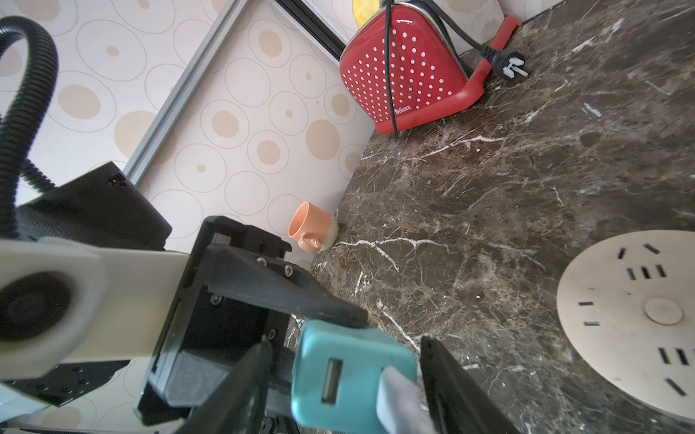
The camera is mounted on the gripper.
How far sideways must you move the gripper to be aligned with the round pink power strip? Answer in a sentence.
It comes to 0.180 m to the right.

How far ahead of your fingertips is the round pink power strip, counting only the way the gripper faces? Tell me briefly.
About 0.049 m, forward only.

